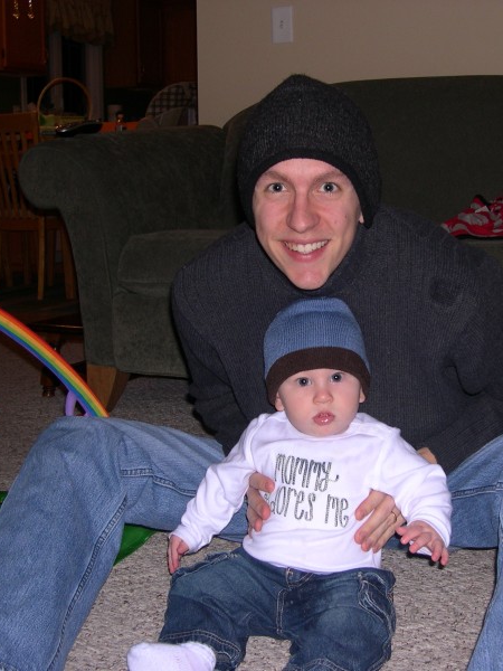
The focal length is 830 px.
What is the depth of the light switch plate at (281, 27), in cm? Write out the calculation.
Edges: (282, 6), (282, 43)
True span ≈ 15.3 cm
Apparent span = 43 - 6 = 37 px
Distance from the camera = focal length × true span / apparent span = 830 × 15.3 / 37 = 343.2 cm
